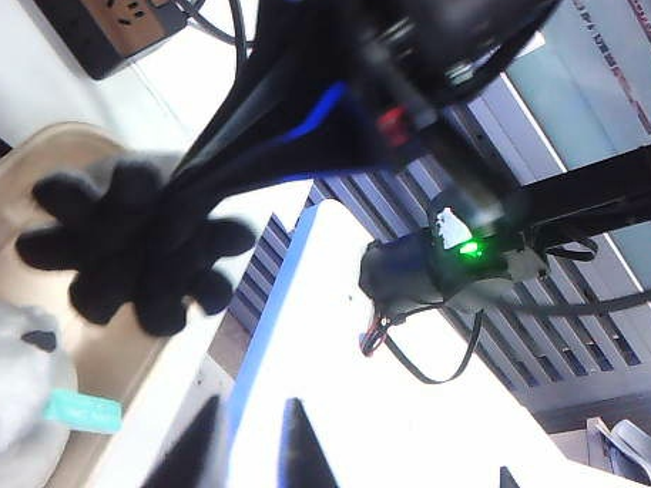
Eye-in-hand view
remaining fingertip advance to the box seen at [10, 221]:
19.0 cm
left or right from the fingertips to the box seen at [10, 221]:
left
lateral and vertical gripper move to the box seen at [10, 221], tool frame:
14.0 cm left / 10.3 cm down
